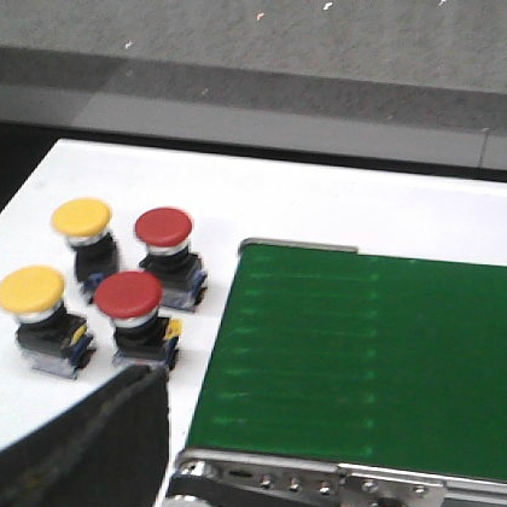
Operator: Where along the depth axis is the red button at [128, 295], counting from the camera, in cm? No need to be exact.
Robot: 35 cm
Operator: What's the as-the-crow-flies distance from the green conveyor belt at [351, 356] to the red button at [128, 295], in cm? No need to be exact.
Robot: 14 cm
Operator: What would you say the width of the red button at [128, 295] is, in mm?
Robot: 37 mm
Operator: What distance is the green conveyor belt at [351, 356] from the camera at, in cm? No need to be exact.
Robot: 33 cm
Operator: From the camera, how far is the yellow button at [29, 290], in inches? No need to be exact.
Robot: 14 in
